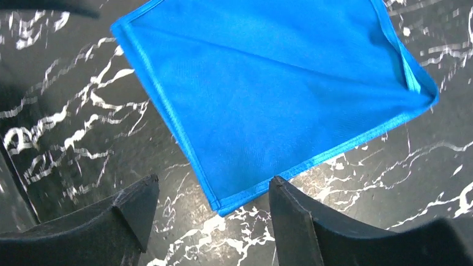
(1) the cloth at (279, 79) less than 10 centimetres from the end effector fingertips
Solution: No.
